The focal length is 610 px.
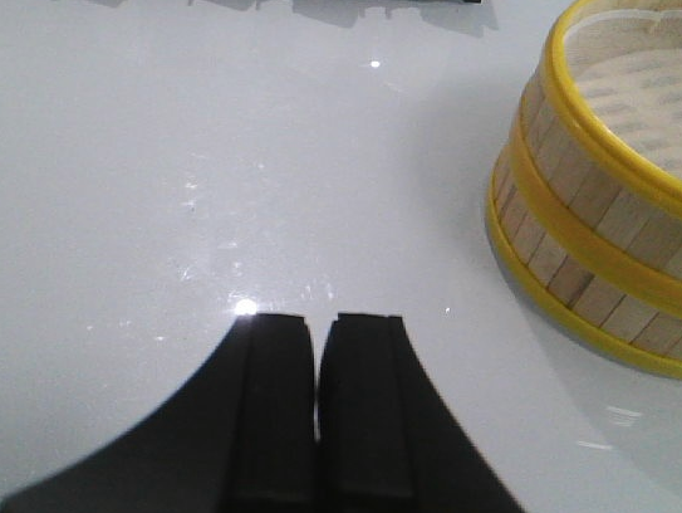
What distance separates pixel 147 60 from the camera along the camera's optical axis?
500mm

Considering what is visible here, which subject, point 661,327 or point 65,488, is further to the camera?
point 661,327

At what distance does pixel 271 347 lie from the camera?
4.05 inches

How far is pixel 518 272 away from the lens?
394mm

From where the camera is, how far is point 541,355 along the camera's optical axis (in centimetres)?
37.3

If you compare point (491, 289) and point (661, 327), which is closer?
point (661, 327)

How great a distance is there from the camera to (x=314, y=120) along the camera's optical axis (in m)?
0.477

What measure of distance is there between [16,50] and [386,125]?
0.310 metres

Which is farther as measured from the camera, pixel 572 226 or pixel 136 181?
pixel 136 181

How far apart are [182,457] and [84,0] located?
1.888 ft

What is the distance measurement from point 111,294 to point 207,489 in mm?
323

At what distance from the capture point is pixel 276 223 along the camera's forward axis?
413mm

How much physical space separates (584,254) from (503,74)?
246mm

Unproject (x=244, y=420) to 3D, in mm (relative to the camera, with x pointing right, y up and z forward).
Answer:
(-13, -22, 85)

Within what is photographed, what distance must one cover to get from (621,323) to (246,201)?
0.243 m

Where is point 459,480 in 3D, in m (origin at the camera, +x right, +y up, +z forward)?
(0.014, -0.027, 0.077)

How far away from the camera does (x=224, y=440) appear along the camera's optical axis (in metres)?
0.078

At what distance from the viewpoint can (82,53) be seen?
0.499 meters

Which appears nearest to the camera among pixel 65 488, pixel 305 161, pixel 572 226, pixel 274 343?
pixel 65 488

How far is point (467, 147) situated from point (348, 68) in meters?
0.127

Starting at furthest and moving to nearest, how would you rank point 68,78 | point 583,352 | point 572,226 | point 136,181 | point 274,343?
1. point 68,78
2. point 136,181
3. point 583,352
4. point 572,226
5. point 274,343

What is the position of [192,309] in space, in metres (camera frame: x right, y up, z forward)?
(-0.089, -0.032, 0.367)

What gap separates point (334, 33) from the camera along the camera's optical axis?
1.796 feet
